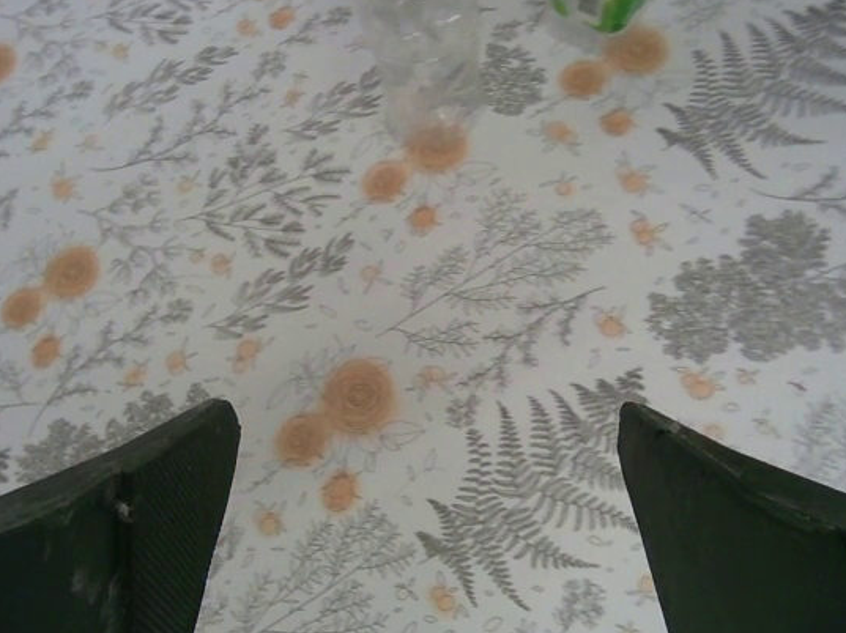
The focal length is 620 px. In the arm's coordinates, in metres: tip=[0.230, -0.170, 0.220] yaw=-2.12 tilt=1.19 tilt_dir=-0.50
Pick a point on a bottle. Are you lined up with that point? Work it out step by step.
Bottle: at (416, 2)
Going straight down, the gripper lands at: (471, 486)
Gap right in the image ≈ -0.032 m
Gap up in the image ≈ 0.338 m
Image right, in the arm's axes = (cos(yaw), sin(yaw)) = (cos(-2.12), sin(-2.12)) = (-0.522, -0.853)
Image up, in the arm's axes = (-sin(yaw), cos(yaw)) = (0.853, -0.522)
Move = gap right * image right + gap up * image up = -0.032 * (-0.522, -0.853) + 0.338 * (0.853, -0.522) = (0.305, -0.149) m
Goal = tip + move = (0.230, -0.170) + (0.305, -0.149) = (0.535, -0.319) m
Distance to move = sqrt(0.305^2 + (-0.149)^2) = 0.339 m
Lined up (within 0.02 m)? 0.339 >= 0.02, so no
